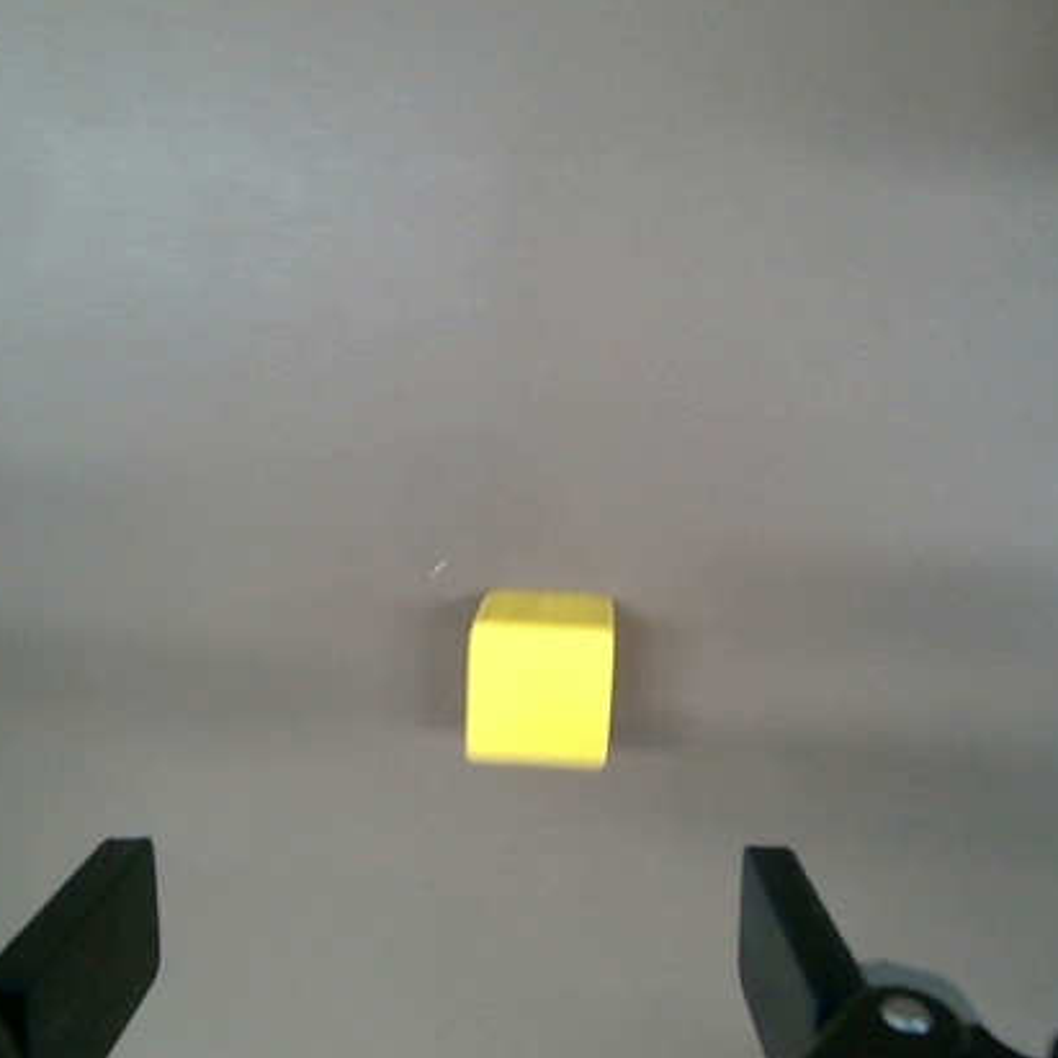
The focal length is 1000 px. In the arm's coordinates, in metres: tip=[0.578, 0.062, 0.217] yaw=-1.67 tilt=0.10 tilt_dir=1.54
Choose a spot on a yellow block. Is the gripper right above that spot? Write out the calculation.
Yellow block: pixel (544, 647)
Spot straight below the gripper: (540, 611)
Offset right in the picture ≈ 0.002 m
Offset up in the picture ≈ -0.010 m
Picture right, in the arm's axes = (cos(yaw), sin(yaw)) = (cos(-1.67), sin(-1.67)) = (-0.099, -0.995)
Picture up, in the arm's axes = (-sin(yaw), cos(yaw)) = (0.995, -0.099)
Move = offset right · picture right + offset up · picture up = 0.002 · (-0.099, -0.995) + (-0.010) · (0.995, -0.099) = (-0.010, -0.001) m
New position = tip + move = (0.578, 0.062) + (-0.010, -0.001) = (0.568, 0.061) m
Length of the move = √((-0.010)² + (-0.001)²) = 0.010 m
Lined up (within 0.02 m)? 0.010 < 0.02, so yes
